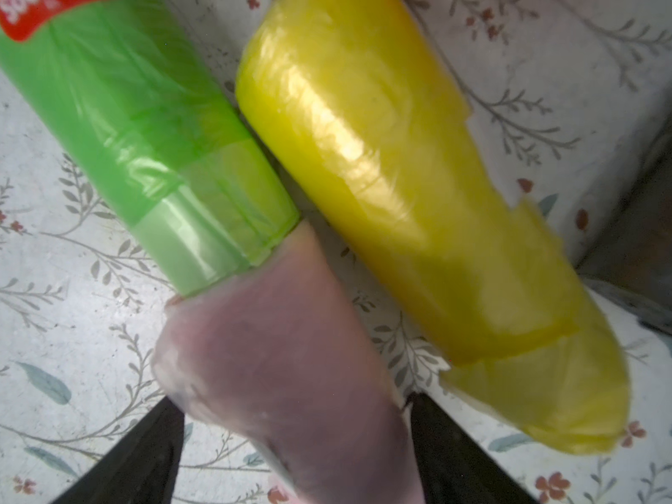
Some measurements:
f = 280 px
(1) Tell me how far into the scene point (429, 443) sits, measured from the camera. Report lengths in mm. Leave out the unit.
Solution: 87
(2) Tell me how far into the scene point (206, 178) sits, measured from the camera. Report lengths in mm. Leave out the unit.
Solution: 65
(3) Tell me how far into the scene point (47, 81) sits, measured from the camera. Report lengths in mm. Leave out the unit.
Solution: 55
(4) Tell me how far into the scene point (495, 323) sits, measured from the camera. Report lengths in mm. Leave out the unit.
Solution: 81
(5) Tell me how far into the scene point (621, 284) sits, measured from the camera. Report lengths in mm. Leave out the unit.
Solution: 116
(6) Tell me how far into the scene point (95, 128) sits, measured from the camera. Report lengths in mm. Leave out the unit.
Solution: 58
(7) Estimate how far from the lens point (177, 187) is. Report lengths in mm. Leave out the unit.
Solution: 62
